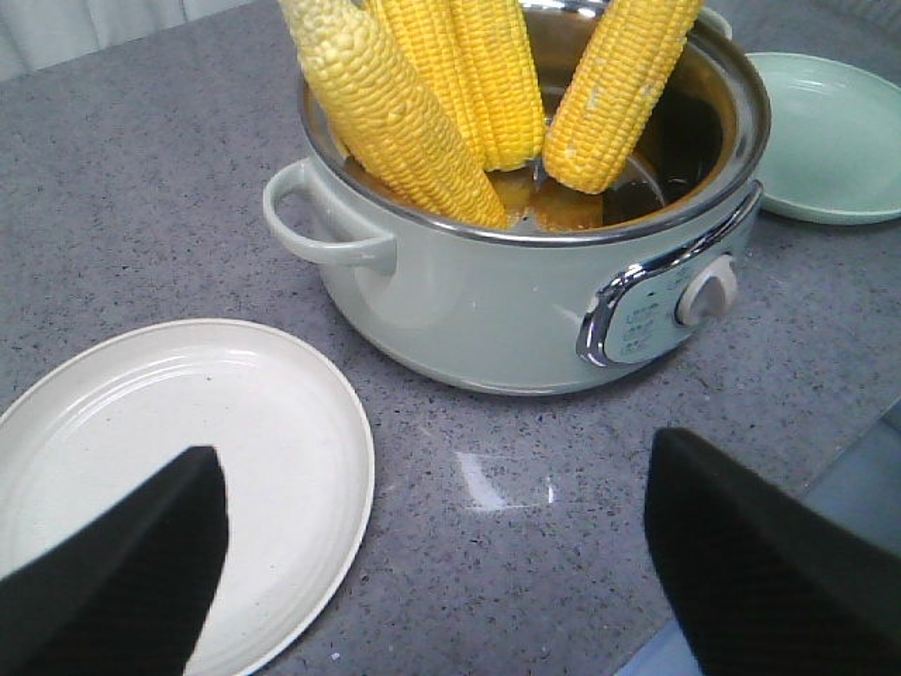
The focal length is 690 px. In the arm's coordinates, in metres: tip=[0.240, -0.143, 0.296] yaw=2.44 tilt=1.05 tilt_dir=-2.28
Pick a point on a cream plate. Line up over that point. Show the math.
Cream plate: pixel (242, 387)
Going straight down, the gripper lands: below the picture
Error right in the picture ≈ -0.099 m
Error up in the picture ≈ 0.156 m
Picture right, in the arm's axes = (cos(yaw), sin(yaw)) = (cos(2.44), sin(2.44)) = (-0.764, 0.645)
Picture up, in the arm's axes = (-sin(yaw), cos(yaw)) = (-0.645, -0.764)
Move = error right × picture right + error up × picture up = -0.099 × (-0.764, 0.645) + 0.156 × (-0.645, -0.764) = (-0.025, -0.183) m
Target = tip + move = (0.240, -0.143) + (-0.025, -0.183) = (0.215, -0.326) m
Distance to move = √((-0.025)² + (-0.183)²) = 0.185 m
Already lined up (within 0.02 m)? 0.185 ≥ 0.02, so no
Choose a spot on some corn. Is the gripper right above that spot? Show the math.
Corn: pixel (637, 42)
Going straight down, the gripper lands: below the picture
Error right in the picture ≈ 0.112 m
Error up in the picture ≈ 0.289 m
Picture right, in the arm's axes = (cos(yaw), sin(yaw)) = (cos(2.44), sin(2.44)) = (-0.764, 0.645)
Picture up, in the arm's axes = (-sin(yaw), cos(yaw)) = (-0.645, -0.764)
Move = error right × picture right + error up × picture up = 0.112 × (-0.764, 0.645) + 0.289 × (-0.645, -0.764) = (-0.272, -0.149) m
Target = tip + move = (0.240, -0.143) + (-0.272, -0.149) = (-0.032, -0.292) m
Distance to move = √((-0.272)² + (-0.149)²) = 0.310 m
Lined up (within 0.02 m)? 0.310 ≥ 0.02, so no
